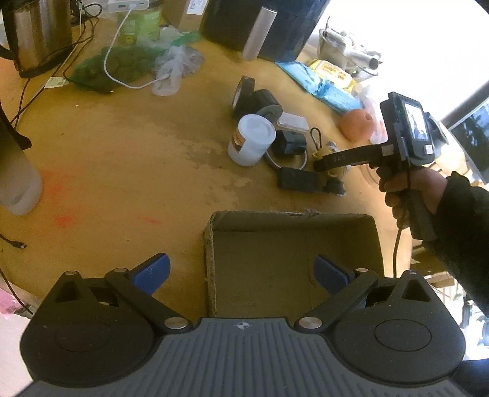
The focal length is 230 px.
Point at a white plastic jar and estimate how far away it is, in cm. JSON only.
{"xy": [253, 137], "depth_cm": 29.2}
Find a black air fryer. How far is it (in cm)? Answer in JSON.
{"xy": [228, 22], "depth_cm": 39.2}
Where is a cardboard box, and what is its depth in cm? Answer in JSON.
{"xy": [260, 256], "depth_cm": 29.3}
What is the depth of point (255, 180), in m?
0.34
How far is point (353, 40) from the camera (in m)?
0.51
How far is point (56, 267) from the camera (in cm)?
20.1
